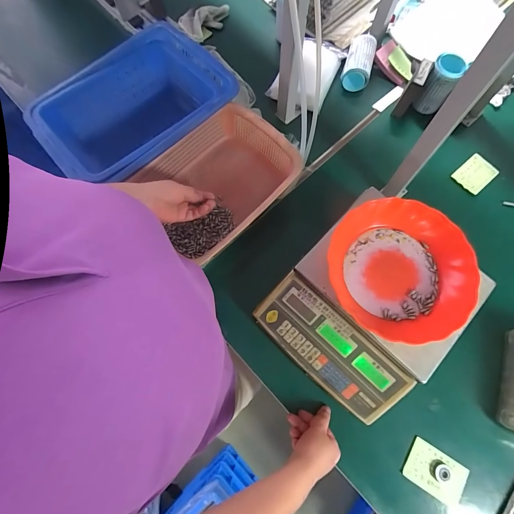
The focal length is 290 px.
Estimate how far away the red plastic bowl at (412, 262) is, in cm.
44.3
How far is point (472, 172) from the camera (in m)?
0.65
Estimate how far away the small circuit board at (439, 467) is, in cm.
48.9
